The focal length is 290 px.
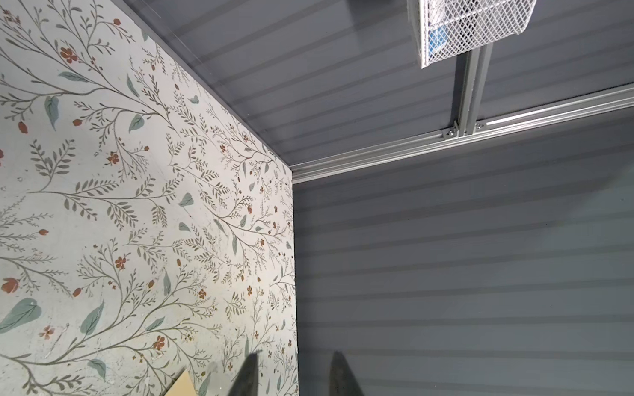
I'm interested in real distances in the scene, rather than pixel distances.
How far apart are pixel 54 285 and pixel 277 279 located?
0.44 m

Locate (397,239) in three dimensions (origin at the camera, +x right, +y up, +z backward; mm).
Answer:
(192, -95, -720)

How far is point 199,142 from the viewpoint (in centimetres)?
47.0

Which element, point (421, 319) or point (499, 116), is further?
point (499, 116)

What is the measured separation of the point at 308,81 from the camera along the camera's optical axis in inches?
22.26

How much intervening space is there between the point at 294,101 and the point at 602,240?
2.113 feet

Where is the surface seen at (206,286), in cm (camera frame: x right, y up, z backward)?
(-17.2, -12.9, -43.0)

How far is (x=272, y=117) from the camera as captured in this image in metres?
0.66

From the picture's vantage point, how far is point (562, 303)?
57.7 centimetres

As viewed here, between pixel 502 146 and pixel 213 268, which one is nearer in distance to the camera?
pixel 213 268

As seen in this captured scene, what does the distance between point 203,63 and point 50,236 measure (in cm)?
36.8

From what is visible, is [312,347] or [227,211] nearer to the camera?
[227,211]

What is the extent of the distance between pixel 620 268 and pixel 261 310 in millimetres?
665

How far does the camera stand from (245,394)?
2.83 inches

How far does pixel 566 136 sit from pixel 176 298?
2.683ft

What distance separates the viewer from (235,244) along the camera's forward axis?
0.52m

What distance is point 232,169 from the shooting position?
548mm

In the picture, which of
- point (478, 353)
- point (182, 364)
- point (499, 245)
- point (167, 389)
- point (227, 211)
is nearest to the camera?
point (167, 389)

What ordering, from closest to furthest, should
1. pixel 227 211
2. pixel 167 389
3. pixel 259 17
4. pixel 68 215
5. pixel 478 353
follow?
pixel 68 215
pixel 167 389
pixel 259 17
pixel 227 211
pixel 478 353

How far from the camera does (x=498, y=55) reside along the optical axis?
53.7cm

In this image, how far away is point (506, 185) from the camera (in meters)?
0.68

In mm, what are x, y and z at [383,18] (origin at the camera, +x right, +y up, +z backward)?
(98, 256, -457)

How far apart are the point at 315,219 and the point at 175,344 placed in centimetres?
50.7
